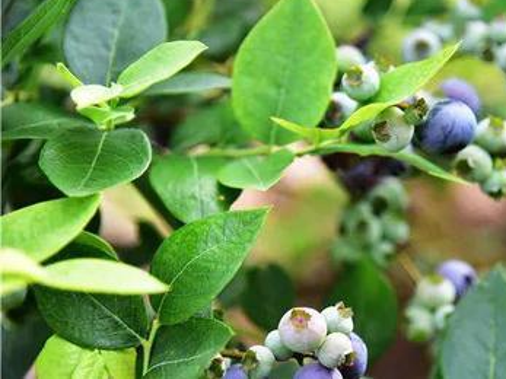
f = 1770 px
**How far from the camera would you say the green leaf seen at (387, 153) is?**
0.447 metres

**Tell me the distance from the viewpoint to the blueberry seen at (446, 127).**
0.446 metres

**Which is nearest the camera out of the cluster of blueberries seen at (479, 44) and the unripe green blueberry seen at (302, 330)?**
the unripe green blueberry

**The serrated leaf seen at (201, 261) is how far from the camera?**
0.412 metres

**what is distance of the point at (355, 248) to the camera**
0.589 metres

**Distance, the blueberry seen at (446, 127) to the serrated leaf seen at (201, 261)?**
0.075 metres

